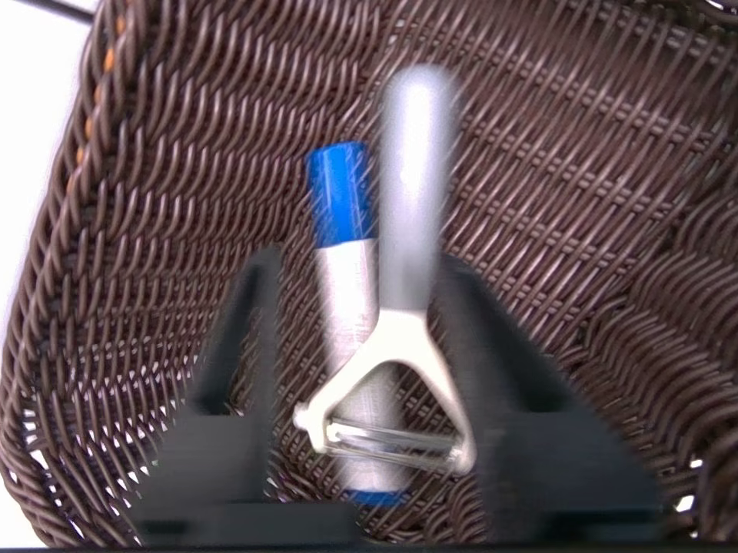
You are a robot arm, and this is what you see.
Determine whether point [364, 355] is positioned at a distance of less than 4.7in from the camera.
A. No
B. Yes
A
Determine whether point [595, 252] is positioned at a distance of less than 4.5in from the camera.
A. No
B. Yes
A
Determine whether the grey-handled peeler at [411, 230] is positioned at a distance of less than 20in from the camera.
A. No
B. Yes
B
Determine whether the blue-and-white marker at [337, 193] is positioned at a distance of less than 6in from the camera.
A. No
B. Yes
A
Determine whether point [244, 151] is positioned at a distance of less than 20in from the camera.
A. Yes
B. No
A
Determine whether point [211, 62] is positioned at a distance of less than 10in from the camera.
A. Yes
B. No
A
